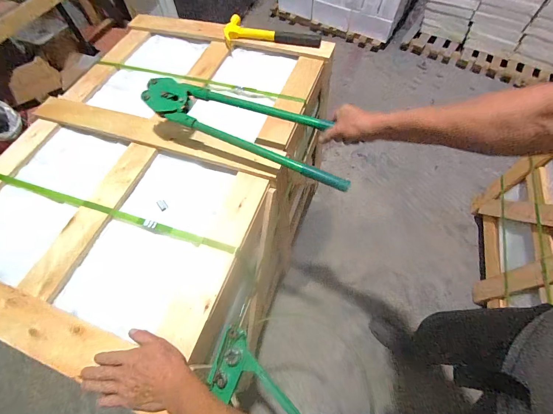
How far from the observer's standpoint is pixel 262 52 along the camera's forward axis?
3.030 feet

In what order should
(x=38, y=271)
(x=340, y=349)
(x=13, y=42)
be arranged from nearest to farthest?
(x=38, y=271), (x=340, y=349), (x=13, y=42)

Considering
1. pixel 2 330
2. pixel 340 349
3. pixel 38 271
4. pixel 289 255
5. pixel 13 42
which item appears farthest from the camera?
pixel 13 42

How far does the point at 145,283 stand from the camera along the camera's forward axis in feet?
1.80

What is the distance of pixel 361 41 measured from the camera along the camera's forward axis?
2.27 metres

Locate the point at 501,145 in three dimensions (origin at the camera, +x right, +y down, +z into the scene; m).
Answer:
(0.328, -0.089, 0.401)

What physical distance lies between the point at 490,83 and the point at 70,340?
285.3 cm

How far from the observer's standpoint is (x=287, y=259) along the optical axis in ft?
4.48

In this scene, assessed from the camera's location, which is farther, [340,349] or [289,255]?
[289,255]

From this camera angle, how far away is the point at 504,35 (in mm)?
2061

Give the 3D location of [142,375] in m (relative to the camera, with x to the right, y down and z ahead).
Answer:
(-0.201, 0.253, 0.414)

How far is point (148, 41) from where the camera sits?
3.406 feet

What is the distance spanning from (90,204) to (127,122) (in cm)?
25.2

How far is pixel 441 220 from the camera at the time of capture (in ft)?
4.98

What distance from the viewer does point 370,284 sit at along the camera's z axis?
133.0cm

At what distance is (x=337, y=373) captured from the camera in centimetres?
113.3

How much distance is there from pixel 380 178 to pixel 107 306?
1458mm

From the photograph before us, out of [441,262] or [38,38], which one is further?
[38,38]

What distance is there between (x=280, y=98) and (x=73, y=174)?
0.65 metres

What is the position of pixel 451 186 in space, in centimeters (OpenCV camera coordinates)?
(98.2, -11.7, 154.9)

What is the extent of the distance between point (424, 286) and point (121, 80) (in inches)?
60.48

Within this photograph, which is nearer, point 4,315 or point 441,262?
point 4,315

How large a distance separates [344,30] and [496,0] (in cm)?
105.1
